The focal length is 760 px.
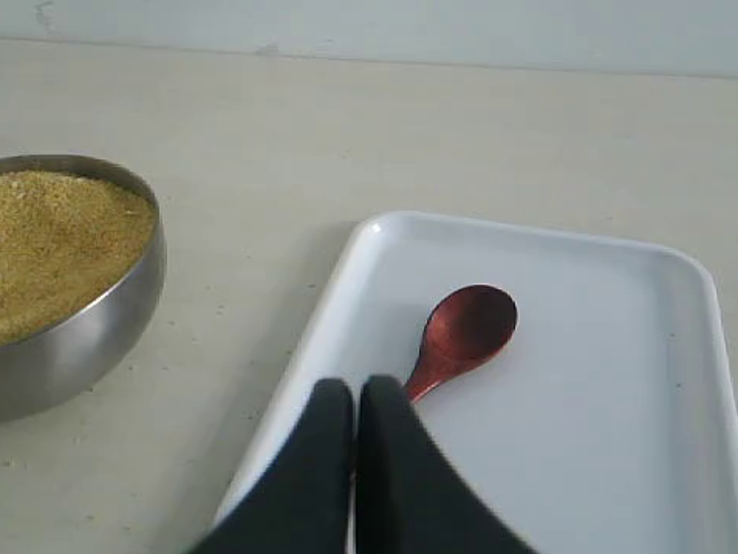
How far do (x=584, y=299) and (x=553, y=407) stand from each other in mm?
82

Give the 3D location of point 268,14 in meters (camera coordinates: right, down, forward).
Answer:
(-0.088, -0.230, 0.655)

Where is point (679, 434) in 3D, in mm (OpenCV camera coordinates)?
(136, 68, 343)

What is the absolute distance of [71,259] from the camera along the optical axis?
348 mm

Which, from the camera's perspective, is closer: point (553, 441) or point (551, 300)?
point (553, 441)

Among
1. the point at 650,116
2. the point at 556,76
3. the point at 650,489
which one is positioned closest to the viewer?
the point at 650,489

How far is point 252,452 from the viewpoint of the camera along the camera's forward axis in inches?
13.04

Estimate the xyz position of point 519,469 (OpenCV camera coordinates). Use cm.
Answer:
(6.3, 8.0, 32.8)

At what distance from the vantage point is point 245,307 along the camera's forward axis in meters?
0.406

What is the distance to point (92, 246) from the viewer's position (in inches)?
13.84

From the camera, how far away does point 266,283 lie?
0.421 meters

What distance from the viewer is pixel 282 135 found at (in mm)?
554

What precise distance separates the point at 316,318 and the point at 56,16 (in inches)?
18.52

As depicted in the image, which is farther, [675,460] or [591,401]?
[591,401]

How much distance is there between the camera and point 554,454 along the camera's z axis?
0.333 meters

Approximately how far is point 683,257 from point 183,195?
11.95 inches

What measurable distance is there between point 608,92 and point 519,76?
0.074 meters

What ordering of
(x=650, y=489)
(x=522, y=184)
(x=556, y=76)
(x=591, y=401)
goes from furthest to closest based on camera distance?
(x=556, y=76) > (x=522, y=184) > (x=591, y=401) > (x=650, y=489)

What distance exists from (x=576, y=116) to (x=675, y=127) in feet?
0.236

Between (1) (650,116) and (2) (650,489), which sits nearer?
(2) (650,489)

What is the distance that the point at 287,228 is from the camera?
1.516ft

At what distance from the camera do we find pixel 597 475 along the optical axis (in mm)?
325

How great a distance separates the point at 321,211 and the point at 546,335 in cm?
16.3
